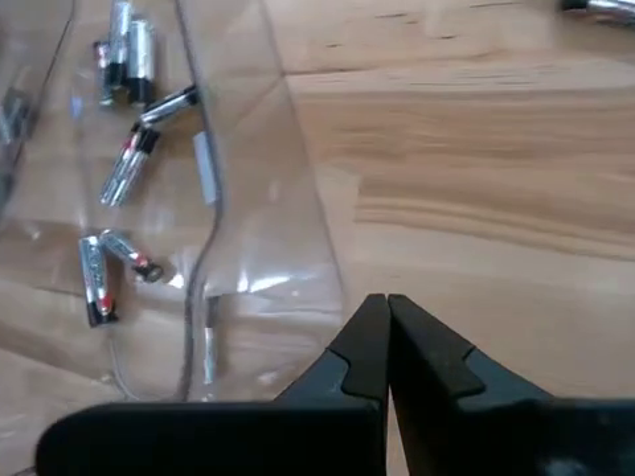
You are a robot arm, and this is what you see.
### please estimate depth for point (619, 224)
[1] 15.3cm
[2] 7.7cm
1

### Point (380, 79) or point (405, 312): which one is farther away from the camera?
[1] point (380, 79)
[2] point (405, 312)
1

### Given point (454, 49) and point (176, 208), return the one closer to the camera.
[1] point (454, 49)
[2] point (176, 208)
1

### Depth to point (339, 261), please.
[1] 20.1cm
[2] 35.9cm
1

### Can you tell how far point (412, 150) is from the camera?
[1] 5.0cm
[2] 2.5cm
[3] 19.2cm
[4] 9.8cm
3

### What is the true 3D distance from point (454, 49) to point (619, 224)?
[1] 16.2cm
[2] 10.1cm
2

